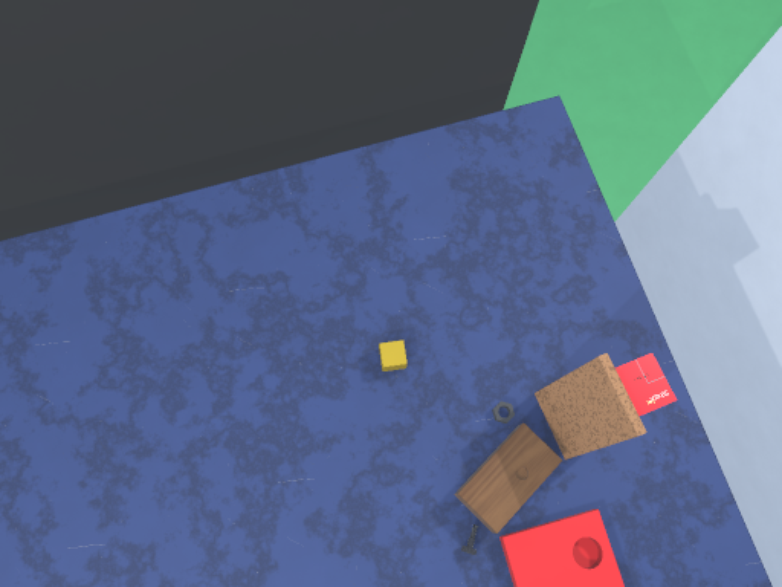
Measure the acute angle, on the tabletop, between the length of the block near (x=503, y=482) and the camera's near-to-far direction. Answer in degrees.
40

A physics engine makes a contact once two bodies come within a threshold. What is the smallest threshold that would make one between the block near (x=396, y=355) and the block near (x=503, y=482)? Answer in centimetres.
12

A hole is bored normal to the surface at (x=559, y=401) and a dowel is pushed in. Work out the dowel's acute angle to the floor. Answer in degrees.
12

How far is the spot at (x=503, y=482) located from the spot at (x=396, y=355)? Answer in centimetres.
16

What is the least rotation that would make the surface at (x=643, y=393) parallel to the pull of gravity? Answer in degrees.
90

